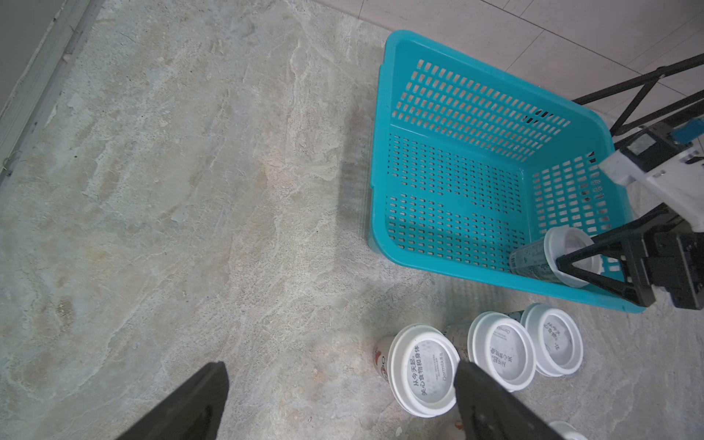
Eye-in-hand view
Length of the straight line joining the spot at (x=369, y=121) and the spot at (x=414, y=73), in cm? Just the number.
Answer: 8.4
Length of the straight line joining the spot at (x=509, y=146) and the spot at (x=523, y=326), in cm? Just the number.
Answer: 26.6
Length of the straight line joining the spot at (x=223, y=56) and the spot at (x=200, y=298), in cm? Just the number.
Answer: 29.4
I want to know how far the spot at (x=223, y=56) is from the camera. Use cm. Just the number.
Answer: 33.0
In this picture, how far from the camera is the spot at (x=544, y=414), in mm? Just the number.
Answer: 318
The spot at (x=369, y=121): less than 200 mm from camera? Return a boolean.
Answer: false
